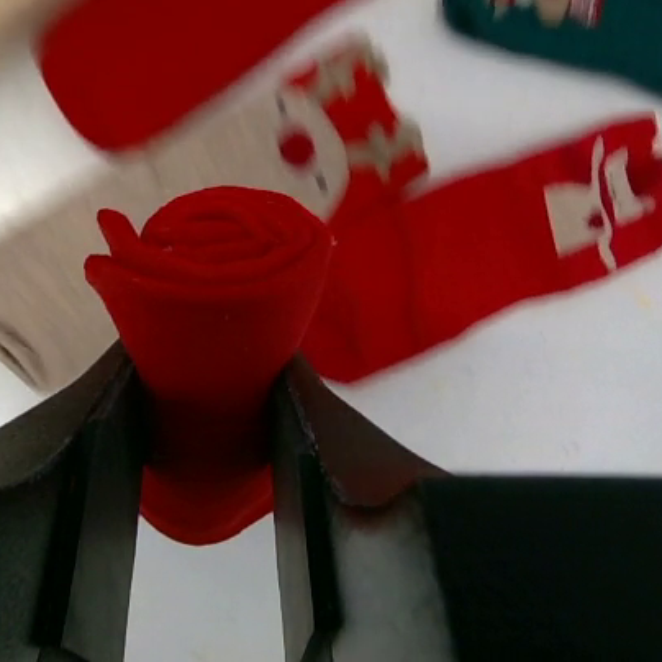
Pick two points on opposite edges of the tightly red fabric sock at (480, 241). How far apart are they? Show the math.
Physical size ≈ 7.3 cm
Opposite edges: (459, 179), (504, 307)
Apparent size = sqrt((504 - 459)^2 + (307 - 179)^2) = 136 px
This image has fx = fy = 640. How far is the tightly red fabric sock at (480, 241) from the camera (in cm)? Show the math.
Depth = focal length * physical size / apparent size = 640 * 7.3 / 136 = 34.4 cm
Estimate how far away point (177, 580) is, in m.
0.068
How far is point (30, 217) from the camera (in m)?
0.297
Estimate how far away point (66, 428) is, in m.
0.088
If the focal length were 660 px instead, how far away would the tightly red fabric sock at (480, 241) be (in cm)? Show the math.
Depth = focal length * physical size / apparent size = 660 * 7.3 / 136 = 35.4 cm
